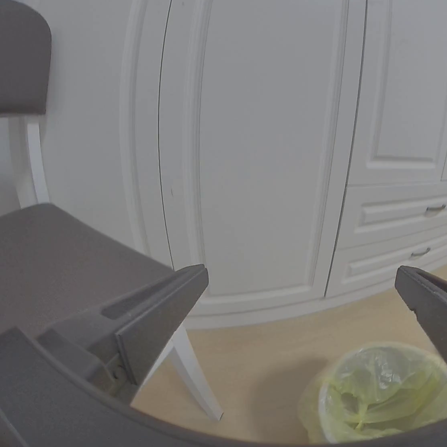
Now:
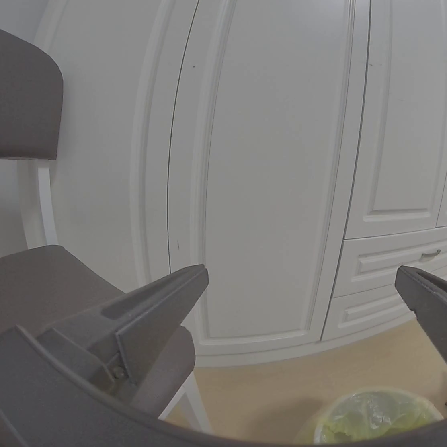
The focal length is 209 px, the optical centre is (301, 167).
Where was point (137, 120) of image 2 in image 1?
[126, 65]
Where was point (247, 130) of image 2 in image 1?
[240, 67]
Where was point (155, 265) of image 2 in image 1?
[149, 214]
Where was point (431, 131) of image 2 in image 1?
[435, 78]
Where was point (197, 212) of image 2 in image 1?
[191, 157]
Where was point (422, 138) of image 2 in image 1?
[426, 84]
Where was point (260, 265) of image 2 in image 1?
[259, 214]
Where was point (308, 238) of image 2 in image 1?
[309, 184]
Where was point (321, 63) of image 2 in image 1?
[317, 0]
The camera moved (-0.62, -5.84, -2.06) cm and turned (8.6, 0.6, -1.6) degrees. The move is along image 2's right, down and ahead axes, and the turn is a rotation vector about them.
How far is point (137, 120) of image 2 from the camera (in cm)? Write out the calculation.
In image 1: (126, 65)
Lens distortion: too large to triangulate
Estimated depth ≈ 31.8 cm
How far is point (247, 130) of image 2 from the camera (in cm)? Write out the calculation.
In image 1: (240, 67)
Lens distortion: too large to triangulate
Estimated depth ≈ 39.4 cm
